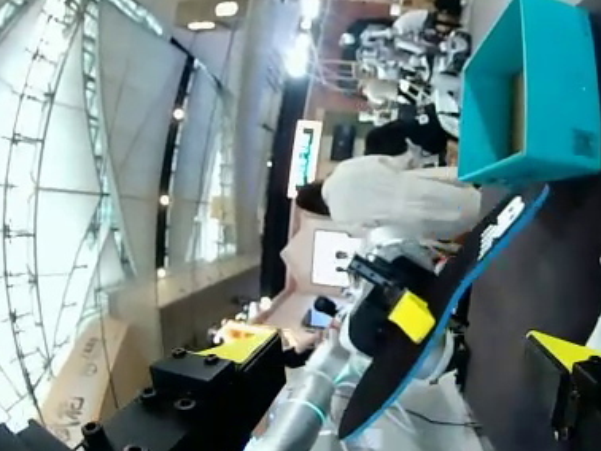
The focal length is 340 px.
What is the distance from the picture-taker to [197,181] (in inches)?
261.45

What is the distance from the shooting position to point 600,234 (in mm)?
334

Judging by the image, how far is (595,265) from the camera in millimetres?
340

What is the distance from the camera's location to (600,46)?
30.7cm

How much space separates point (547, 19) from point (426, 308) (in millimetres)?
481

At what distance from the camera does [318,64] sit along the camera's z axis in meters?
6.11

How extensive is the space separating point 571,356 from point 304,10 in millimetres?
6924

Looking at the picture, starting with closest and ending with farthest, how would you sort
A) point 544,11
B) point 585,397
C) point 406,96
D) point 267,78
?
1. point 585,397
2. point 544,11
3. point 406,96
4. point 267,78

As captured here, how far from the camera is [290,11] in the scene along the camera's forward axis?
565.8 centimetres

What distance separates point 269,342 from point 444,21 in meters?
5.18

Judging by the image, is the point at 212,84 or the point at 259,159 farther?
the point at 259,159

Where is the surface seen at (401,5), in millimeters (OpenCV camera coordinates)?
(1301, -3386, 4167)

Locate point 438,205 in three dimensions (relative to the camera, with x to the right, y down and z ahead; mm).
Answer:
(701, -102, 1613)

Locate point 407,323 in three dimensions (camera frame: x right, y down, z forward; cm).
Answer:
(7.7, 7.4, 23.3)

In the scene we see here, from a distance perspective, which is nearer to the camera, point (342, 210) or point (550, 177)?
point (550, 177)

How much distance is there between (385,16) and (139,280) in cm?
639.1

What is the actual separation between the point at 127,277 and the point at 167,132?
2641 millimetres

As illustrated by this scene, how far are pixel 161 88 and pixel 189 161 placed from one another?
5.101 ft

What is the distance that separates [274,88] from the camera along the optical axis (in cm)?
648.5

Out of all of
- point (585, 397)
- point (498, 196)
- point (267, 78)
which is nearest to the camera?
point (585, 397)

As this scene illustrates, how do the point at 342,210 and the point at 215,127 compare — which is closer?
the point at 342,210

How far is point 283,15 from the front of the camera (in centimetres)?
569.7

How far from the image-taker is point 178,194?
20.426 ft
